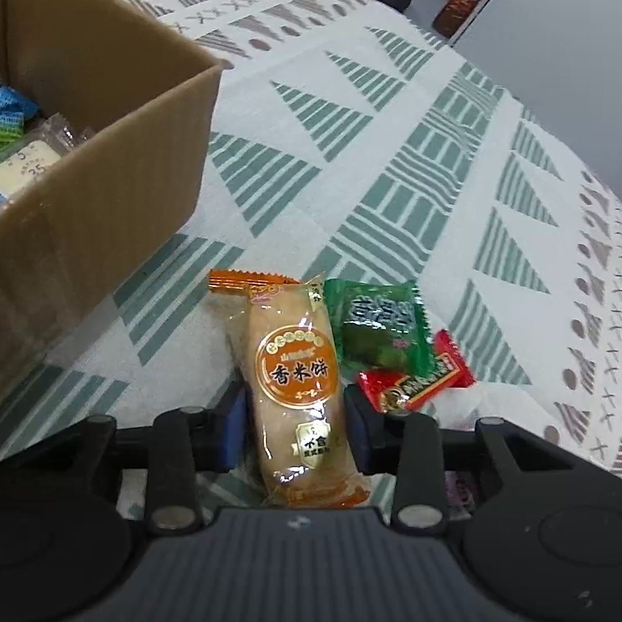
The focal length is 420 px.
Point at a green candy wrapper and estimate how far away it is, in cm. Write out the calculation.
Position in the image: (378, 325)
Edge pixels: (377, 368), (380, 285)
Size in pixels = sqrt((380 - 377)^2 + (368 - 285)^2) = 83 px
Physical size ≈ 3.7 cm
Distance from the camera = focal length * physical size / size in pixels = 420 * 3.7 / 83 = 18.7 cm
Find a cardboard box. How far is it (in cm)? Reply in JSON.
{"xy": [41, 261], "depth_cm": 9.0}
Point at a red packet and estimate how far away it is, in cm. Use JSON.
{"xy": [387, 389], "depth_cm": 17.8}
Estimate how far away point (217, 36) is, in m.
0.270
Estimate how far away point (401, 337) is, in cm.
17.0
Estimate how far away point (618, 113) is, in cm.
95.4
